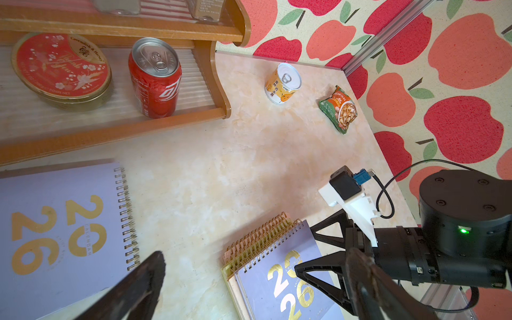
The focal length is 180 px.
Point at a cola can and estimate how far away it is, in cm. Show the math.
Pixel: (153, 61)
Endpoints: (132, 82), (181, 71)
Apparent size = √((181 − 132)² + (82 − 71)²) = 50 px
Real size ≈ 6.5 cm
Distance = focal length × real size ÷ apparent size = 180 × 6.5 ÷ 50 = 23.4 cm
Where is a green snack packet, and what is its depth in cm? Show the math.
Pixel: (338, 106)
Endpoints: (328, 97), (351, 122)
Apparent size = √((351 − 328)² + (122 − 97)²) = 34 px
Real size ≈ 10.6 cm
Distance = focal length × real size ÷ apparent size = 180 × 10.6 ÷ 34 = 56.1 cm
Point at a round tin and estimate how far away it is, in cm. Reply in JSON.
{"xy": [61, 66], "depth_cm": 24.3}
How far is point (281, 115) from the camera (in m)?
0.471
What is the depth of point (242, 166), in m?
0.368
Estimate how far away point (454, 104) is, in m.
0.522
